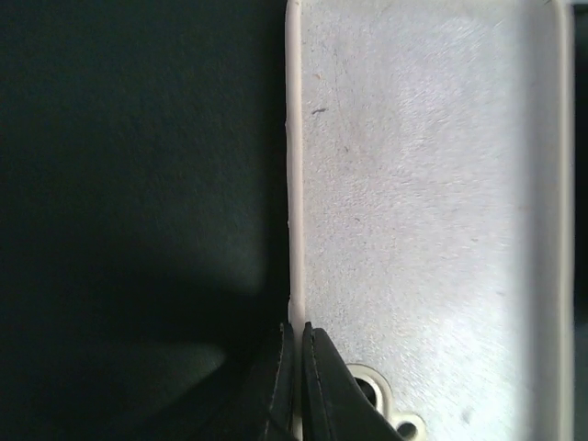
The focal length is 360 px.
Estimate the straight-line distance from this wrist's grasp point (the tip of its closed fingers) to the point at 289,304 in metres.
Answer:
0.017

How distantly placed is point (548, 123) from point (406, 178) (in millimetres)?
71

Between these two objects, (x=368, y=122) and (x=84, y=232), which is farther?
(x=368, y=122)

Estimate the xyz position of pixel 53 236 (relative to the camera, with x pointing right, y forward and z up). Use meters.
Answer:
(-0.055, 0.081, -0.003)

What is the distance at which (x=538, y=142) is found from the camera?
14.3 cm

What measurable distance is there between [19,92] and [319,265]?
87 millimetres

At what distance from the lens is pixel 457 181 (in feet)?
0.432

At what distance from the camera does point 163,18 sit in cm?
8.9

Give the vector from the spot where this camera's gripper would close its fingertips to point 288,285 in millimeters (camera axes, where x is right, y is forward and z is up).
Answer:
(-2, 15, 14)

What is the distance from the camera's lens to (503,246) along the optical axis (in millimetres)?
139

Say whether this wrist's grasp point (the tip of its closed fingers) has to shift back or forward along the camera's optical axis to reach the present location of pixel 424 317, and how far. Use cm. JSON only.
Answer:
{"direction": "forward", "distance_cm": 3.2}

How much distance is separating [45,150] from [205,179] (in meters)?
0.036

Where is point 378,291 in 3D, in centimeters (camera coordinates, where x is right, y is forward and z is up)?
(2.8, 12.0, -2.3)

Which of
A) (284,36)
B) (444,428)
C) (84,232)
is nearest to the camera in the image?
(84,232)

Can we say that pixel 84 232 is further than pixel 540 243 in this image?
No

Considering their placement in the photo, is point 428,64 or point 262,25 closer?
point 262,25

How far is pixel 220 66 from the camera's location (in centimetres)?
9.6

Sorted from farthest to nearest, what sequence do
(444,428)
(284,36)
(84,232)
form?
1. (444,428)
2. (284,36)
3. (84,232)

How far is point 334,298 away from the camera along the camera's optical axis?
0.114 metres

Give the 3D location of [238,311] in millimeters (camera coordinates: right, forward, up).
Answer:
(-16, 100, -25)

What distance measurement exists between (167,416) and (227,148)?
0.239 feet

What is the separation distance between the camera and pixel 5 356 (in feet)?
0.258

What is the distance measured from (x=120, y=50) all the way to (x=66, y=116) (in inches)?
0.80

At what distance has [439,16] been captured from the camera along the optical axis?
124mm

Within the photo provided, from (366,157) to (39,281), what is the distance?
9.6cm

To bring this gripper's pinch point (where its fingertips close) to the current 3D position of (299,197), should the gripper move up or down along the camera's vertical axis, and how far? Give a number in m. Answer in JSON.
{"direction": "up", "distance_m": 0.041}

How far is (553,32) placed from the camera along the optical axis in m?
0.139
